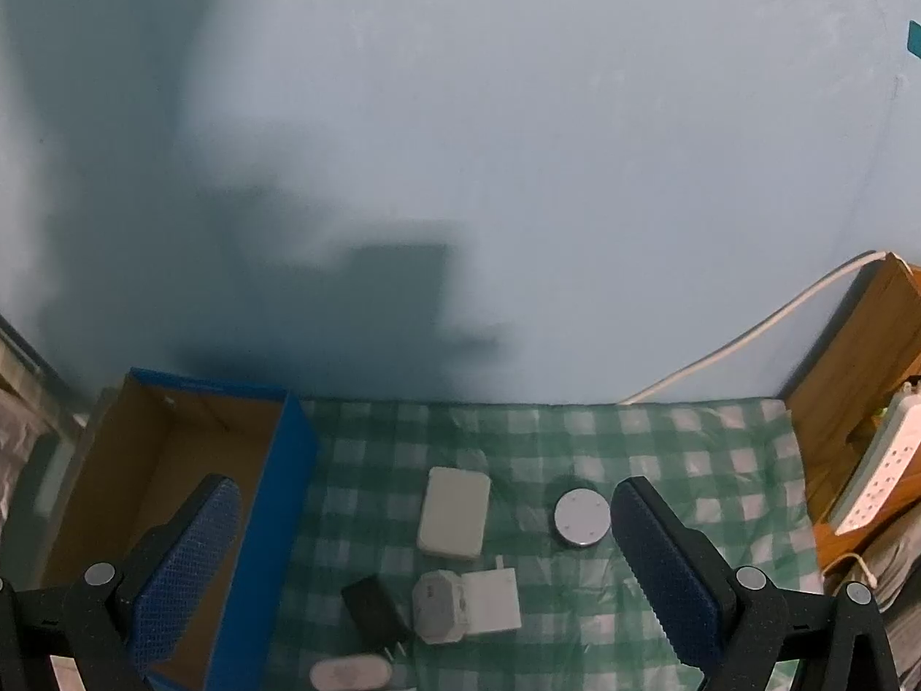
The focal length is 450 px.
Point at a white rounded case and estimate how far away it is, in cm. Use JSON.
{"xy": [455, 523], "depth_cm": 40.7}
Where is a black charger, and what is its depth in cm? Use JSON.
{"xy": [375, 613], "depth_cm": 34.6}
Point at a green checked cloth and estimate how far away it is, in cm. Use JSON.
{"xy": [663, 467], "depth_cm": 43.9}
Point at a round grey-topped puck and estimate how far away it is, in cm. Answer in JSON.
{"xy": [581, 518], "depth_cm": 39.5}
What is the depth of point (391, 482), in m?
0.466
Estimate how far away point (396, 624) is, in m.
0.339
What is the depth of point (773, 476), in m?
0.401
